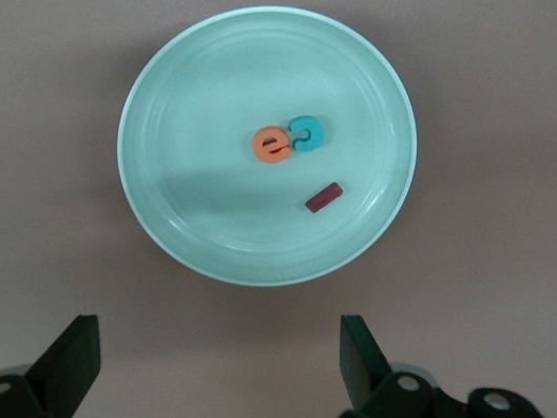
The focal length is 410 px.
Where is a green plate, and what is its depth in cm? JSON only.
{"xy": [247, 70], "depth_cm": 26.7}
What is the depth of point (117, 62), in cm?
26.8
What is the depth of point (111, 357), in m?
0.365
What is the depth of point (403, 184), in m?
0.278
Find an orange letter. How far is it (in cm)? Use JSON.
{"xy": [270, 143], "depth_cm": 28.2}
